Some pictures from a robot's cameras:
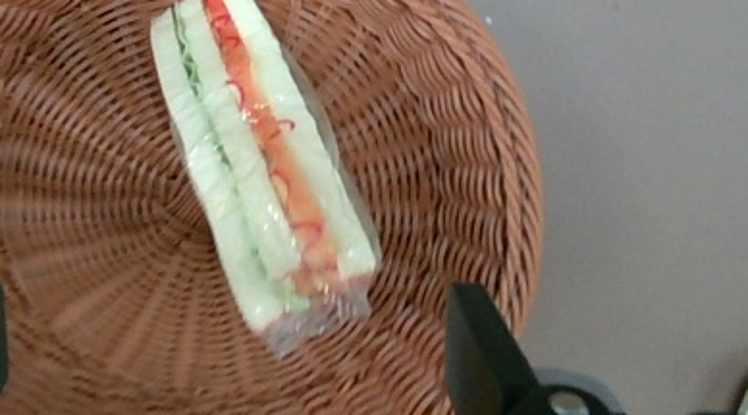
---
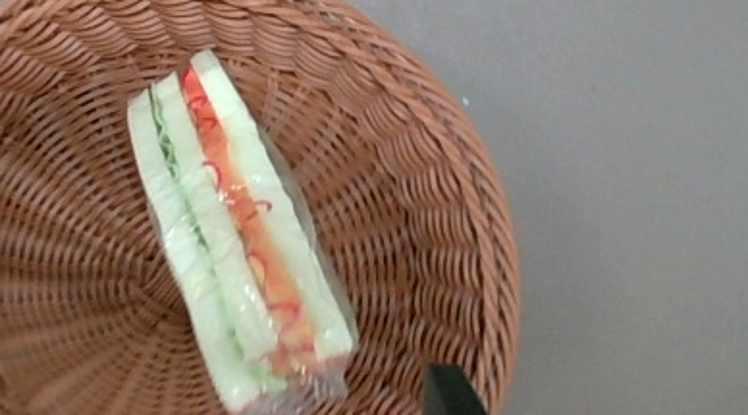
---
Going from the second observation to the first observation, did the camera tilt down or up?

down

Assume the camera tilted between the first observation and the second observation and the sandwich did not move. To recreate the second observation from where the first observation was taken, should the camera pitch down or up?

up

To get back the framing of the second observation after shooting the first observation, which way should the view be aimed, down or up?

up

